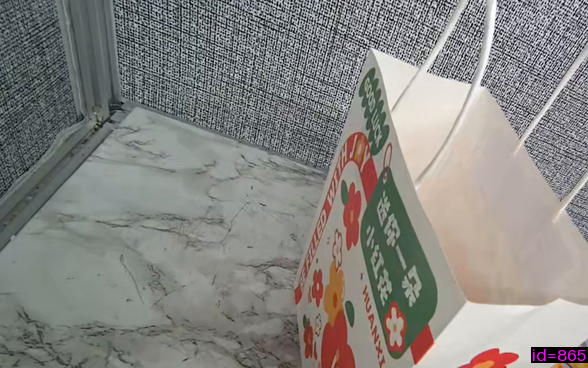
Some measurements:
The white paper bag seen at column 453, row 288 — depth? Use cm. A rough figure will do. Around 15 cm.
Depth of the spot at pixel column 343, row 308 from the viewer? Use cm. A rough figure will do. Around 28 cm.
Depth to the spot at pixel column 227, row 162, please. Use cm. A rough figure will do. Around 57 cm.
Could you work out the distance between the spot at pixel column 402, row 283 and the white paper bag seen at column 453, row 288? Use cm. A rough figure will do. Around 5 cm.
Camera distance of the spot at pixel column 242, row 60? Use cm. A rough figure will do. Around 60 cm.
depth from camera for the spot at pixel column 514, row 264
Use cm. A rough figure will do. Around 24 cm.
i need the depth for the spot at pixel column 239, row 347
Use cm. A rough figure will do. Around 38 cm.
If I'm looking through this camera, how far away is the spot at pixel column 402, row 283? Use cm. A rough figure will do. Around 19 cm.
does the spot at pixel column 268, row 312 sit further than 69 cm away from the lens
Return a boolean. False
